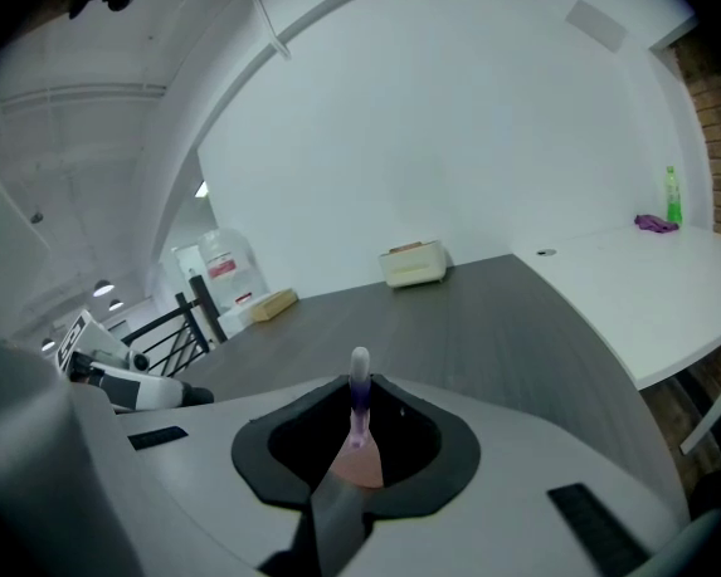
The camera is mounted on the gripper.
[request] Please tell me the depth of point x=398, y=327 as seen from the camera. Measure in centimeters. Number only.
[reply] 40.8
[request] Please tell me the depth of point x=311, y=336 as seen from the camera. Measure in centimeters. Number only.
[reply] 51.2
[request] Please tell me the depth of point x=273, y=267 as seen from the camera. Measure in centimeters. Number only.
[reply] 95.9
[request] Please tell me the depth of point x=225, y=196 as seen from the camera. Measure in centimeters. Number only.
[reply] 92.0
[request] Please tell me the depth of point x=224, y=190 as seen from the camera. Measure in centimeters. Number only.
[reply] 90.5
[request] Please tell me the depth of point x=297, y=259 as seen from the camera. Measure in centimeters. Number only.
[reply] 87.9
